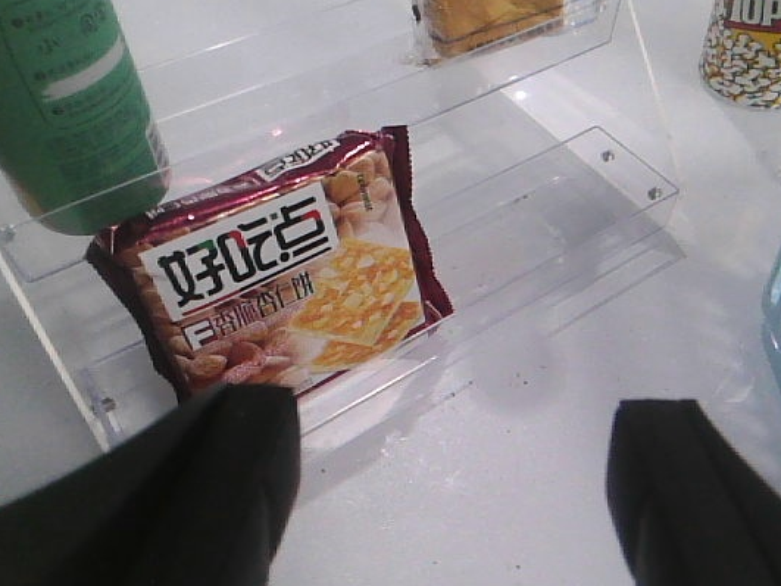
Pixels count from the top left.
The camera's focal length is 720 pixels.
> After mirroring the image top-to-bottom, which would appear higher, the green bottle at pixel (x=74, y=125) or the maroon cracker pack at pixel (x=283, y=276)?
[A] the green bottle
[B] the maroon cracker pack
B
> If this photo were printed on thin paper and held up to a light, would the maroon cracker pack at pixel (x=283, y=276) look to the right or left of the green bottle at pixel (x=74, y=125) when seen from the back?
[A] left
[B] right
A
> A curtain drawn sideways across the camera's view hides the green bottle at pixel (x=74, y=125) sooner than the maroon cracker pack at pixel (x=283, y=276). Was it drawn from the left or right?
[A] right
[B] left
B
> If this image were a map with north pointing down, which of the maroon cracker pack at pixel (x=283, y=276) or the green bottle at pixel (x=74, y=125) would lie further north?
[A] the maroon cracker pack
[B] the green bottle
A
